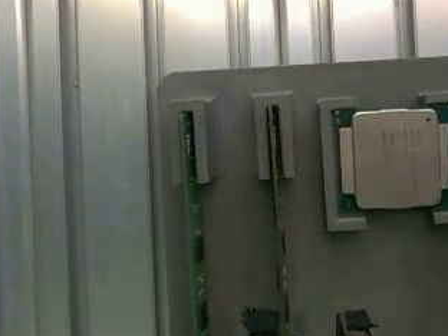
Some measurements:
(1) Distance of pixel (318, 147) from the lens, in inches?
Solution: It's roughly 10.0 inches from the lens.
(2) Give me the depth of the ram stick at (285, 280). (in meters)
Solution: Its depth is about 0.256 meters.
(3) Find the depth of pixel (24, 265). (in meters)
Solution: I'd estimate 0.278 meters.
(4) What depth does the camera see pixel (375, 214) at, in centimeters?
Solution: That's 25.5 centimeters.
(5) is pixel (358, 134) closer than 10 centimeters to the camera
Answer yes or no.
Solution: No
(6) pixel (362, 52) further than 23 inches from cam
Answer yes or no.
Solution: No
